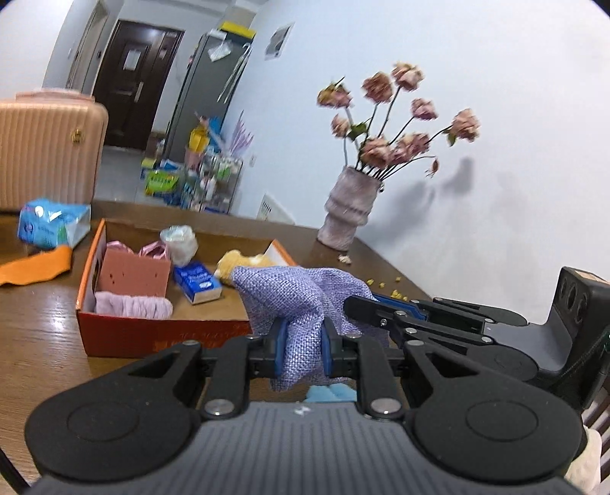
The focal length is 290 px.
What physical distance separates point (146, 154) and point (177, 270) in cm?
428.7

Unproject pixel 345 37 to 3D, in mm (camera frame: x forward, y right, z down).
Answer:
(1219, 227, -1190)

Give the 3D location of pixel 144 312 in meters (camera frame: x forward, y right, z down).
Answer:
(0.294, -0.188, 0.069)

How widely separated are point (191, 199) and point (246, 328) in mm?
2331

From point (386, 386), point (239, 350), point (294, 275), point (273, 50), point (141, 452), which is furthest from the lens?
point (273, 50)

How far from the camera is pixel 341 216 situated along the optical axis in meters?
0.809

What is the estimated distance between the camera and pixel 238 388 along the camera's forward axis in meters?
0.067

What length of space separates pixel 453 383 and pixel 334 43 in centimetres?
174.7

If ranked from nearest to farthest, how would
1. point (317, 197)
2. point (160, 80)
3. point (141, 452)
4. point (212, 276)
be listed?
point (141, 452) → point (212, 276) → point (317, 197) → point (160, 80)

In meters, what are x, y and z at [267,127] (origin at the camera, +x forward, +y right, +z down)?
(1.873, -0.257, -0.895)

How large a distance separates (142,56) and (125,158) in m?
1.717

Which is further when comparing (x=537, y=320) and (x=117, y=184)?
(x=117, y=184)

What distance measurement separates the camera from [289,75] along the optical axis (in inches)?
66.85

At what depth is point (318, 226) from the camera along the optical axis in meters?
1.315

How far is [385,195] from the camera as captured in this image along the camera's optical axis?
3.230ft

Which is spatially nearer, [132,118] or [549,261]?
[549,261]

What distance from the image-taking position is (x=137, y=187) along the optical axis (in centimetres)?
267.7

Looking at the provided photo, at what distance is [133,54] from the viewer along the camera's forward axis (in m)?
2.969

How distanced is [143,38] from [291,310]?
16.380 feet

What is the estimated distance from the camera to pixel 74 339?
9.96 inches

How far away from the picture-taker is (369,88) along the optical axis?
552 millimetres

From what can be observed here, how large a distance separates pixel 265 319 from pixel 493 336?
0.151 meters

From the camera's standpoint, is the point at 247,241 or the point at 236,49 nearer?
the point at 247,241
